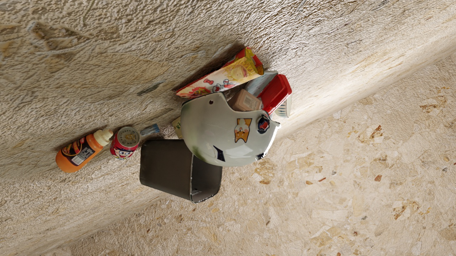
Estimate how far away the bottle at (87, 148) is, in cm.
80.5
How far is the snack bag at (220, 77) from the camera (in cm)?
78.9
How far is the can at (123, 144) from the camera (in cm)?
88.8
